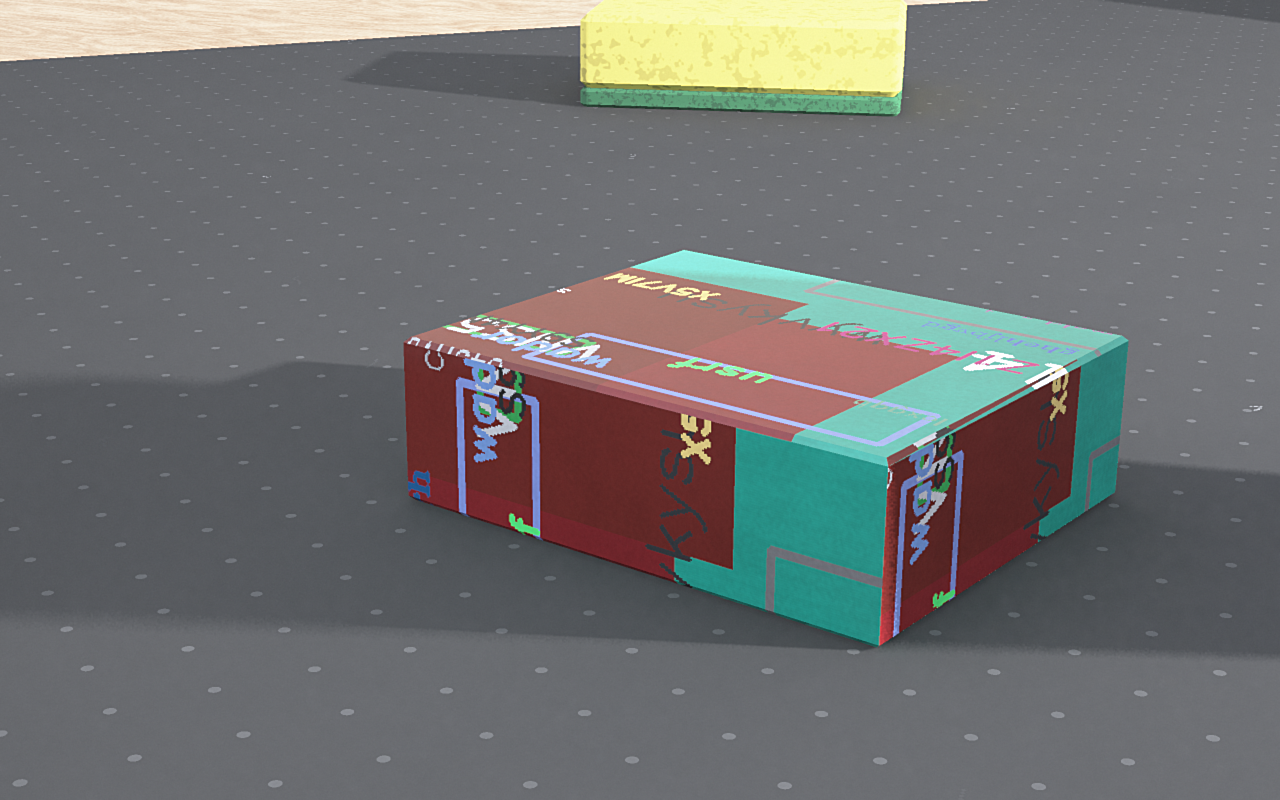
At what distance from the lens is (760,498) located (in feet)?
0.845

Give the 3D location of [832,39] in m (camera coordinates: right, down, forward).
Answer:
(0.060, -0.112, 0.607)

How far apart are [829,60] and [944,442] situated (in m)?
0.372

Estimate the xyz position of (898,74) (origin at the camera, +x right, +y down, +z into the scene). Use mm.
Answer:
(80, -101, 608)

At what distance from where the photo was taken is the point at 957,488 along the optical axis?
260mm

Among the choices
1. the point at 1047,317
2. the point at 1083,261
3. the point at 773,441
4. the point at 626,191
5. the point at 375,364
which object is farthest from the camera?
the point at 626,191

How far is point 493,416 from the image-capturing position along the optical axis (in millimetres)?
285

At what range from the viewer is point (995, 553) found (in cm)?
27.4

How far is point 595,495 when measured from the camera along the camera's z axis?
10.86 inches

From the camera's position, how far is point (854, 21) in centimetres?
60.6

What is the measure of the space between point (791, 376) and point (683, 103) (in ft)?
1.168

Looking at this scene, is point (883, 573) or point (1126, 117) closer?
point (883, 573)

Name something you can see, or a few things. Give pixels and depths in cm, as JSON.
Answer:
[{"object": "sponge", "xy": [745, 55], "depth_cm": 61.2}]

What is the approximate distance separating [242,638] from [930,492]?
91mm

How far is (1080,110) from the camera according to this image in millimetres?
625

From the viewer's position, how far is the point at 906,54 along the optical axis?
2.414 ft

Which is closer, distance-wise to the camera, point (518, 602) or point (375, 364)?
point (518, 602)

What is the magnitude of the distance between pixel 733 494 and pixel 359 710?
5.8cm
